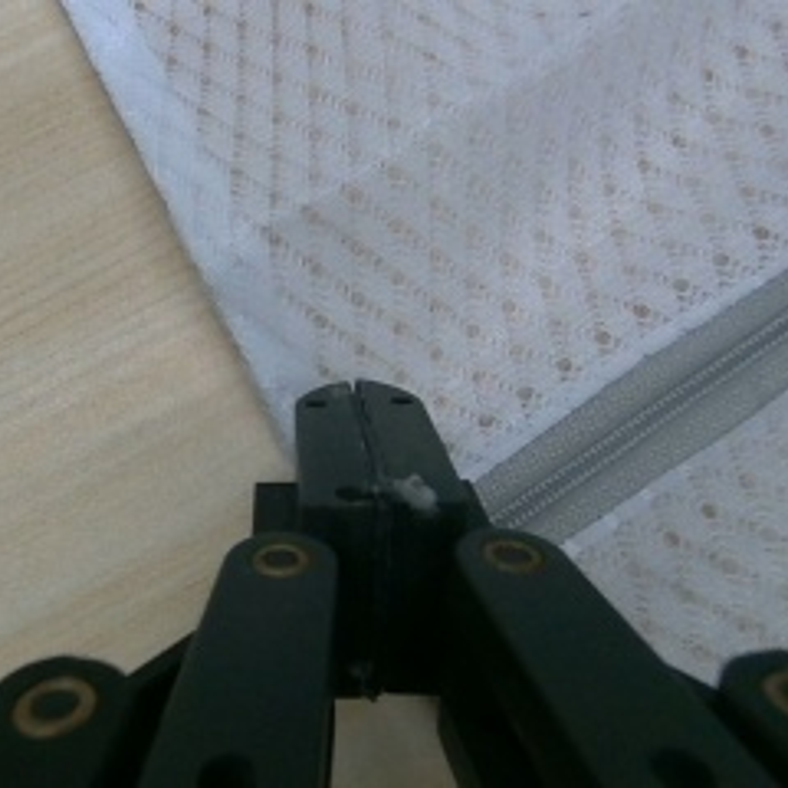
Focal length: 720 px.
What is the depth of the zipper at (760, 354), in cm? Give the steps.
Physical size ≈ 1.6 cm
Edges: (728, 305), (784, 390)
Size in pixels = √((784 - 728)² + (390 - 305)²) = 102 px
Depth = focal length × physical size / size in pixels = 720 × 1.6 / 102 = 11.3 cm
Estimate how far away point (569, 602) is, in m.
0.060
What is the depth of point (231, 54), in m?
0.127
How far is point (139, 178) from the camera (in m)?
0.123
